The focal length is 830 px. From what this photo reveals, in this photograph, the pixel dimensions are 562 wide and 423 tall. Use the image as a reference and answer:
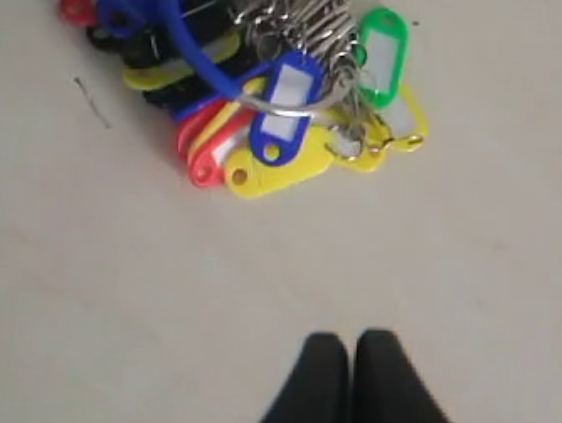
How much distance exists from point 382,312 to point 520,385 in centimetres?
7.3

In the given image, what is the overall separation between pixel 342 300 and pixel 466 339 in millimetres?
60

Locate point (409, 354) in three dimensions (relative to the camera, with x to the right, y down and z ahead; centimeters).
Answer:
(5.4, 6.0, 34.5)

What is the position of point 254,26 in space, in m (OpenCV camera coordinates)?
(-0.010, -0.073, 0.324)

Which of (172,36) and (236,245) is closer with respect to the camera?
(172,36)

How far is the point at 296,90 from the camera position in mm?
321

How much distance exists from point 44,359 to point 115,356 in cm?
2.4

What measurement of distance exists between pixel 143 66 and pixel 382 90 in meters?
0.100

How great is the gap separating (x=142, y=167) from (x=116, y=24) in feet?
0.176

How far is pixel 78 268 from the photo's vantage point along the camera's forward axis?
0.310 meters

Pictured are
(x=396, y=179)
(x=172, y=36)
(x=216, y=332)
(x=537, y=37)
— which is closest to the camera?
(x=172, y=36)

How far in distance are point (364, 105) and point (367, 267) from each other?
6.7 cm

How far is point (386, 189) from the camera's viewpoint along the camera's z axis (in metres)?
0.350

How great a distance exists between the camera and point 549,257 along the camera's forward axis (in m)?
0.371

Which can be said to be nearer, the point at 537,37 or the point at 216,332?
the point at 216,332

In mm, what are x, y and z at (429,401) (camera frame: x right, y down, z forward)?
(17, 22, 95)

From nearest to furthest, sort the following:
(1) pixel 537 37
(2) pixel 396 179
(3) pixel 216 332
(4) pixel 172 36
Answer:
(4) pixel 172 36
(3) pixel 216 332
(2) pixel 396 179
(1) pixel 537 37

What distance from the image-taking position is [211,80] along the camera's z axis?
0.295 metres

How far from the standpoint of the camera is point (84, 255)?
0.311 m

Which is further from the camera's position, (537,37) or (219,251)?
(537,37)

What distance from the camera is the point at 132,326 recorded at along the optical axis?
1.028 feet

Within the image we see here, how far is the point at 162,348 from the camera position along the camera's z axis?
315mm

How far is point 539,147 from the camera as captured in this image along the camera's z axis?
0.376 metres
